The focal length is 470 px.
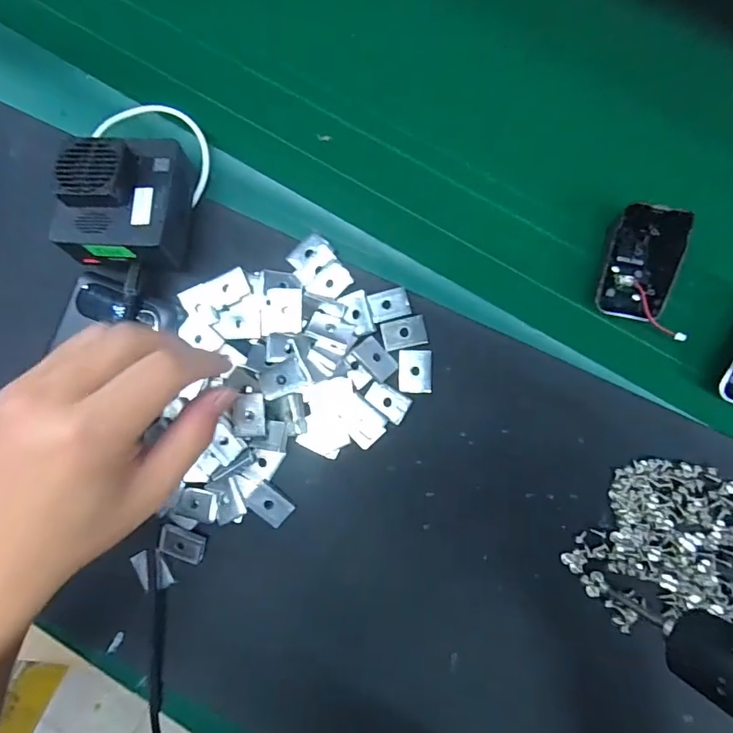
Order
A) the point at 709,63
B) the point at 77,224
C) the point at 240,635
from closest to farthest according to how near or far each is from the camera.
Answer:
the point at 77,224 < the point at 240,635 < the point at 709,63

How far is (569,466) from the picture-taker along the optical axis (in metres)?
0.307

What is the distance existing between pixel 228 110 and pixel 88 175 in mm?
121

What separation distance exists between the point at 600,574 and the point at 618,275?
193 mm

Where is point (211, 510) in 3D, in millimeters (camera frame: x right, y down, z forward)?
(-99, 92, 299)

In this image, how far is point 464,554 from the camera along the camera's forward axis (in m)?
0.306

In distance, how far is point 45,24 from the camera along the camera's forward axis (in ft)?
1.149

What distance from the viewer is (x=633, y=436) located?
30.6 cm

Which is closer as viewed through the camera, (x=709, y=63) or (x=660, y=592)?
(x=660, y=592)

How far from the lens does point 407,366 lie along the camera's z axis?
1.023 ft

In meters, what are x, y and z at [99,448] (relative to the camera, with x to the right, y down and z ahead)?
(-0.101, 0.031, 0.178)

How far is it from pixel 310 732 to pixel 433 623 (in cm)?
10.3

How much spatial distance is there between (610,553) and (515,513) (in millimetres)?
62

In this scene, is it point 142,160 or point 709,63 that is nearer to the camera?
point 142,160

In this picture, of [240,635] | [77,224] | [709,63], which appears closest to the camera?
[77,224]

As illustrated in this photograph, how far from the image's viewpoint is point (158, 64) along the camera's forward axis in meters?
0.352

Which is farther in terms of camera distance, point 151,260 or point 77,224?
point 151,260

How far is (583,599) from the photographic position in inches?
11.84

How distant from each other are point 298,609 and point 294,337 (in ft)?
0.588

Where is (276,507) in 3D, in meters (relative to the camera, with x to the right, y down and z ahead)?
(-0.059, 0.091, 0.306)

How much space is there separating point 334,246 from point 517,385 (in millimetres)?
154

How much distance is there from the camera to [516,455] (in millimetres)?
309

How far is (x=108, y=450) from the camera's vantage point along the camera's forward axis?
7.12 inches
